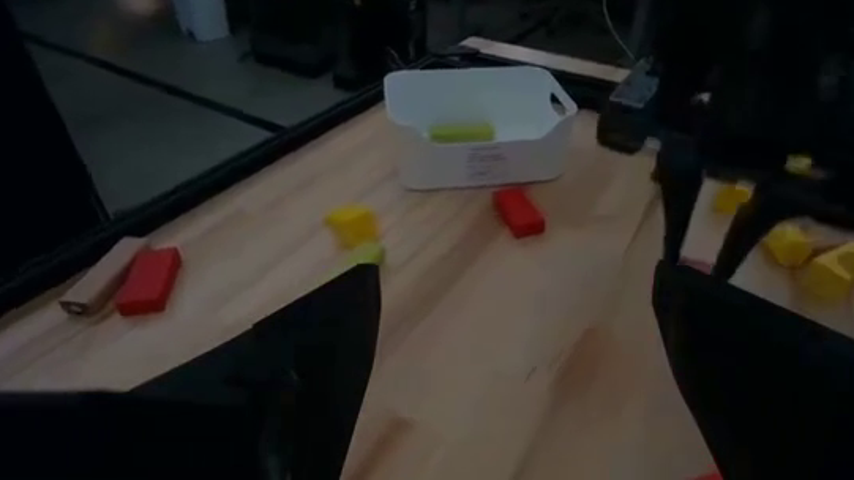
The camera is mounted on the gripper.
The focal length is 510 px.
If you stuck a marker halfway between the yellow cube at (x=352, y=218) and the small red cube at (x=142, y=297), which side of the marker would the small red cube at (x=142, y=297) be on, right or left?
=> left
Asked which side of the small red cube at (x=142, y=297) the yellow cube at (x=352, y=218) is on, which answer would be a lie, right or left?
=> left
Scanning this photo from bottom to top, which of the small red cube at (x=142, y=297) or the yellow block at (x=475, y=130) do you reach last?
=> the yellow block
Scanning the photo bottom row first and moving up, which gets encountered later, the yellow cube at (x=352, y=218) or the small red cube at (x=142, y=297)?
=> the yellow cube
